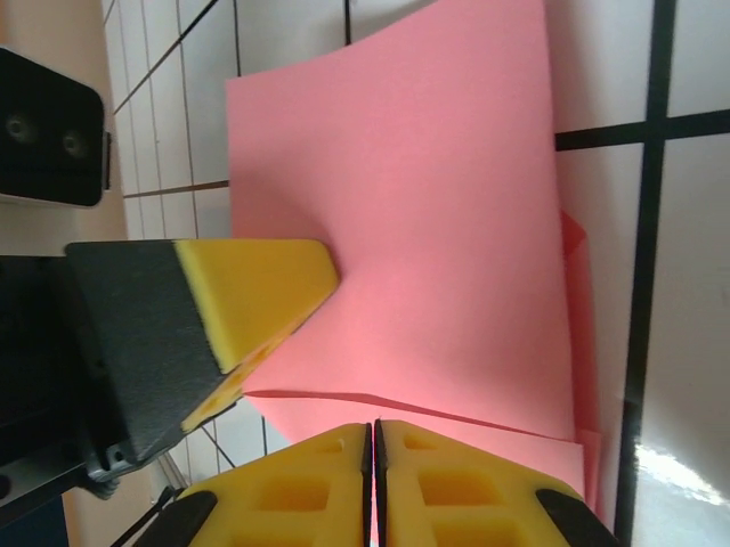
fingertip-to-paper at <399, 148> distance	78 millimetres
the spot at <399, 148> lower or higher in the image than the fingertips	higher
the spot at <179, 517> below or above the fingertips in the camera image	below
